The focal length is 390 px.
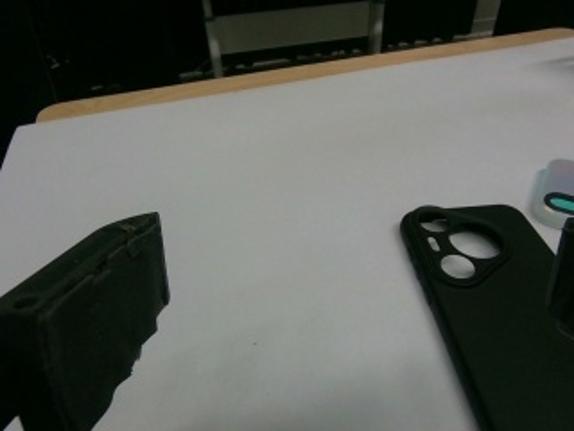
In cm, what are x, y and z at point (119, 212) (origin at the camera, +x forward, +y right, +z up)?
(26.7, -11.0, 0.2)

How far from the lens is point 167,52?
1.59m

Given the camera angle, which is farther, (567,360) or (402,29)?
(402,29)

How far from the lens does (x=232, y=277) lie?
217 millimetres

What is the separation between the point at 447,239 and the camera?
0.21m

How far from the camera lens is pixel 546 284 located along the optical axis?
0.601 feet

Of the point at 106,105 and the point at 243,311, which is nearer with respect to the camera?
the point at 243,311

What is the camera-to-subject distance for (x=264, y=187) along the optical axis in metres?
0.28

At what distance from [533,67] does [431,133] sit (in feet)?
0.75

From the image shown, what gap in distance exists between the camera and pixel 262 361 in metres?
0.18

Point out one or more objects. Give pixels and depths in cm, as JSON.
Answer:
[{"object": "black case", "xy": [515, 315], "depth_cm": 17.2}]

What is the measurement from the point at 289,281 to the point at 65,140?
10.03 inches

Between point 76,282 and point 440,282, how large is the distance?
0.17 m

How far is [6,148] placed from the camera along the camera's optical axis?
1.31m

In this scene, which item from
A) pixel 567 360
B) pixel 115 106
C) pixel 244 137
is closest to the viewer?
pixel 567 360

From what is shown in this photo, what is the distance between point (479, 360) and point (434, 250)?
0.208ft

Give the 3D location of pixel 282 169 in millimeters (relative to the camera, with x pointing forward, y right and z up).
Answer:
(296, -3, 34)

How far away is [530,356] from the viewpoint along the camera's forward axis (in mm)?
156
